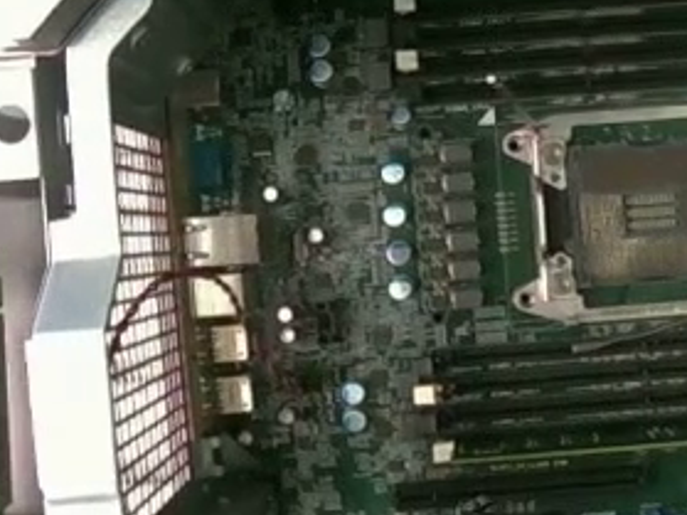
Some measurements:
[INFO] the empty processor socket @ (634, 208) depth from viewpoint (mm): 339
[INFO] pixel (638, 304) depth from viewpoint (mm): 340
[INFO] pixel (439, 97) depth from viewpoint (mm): 346
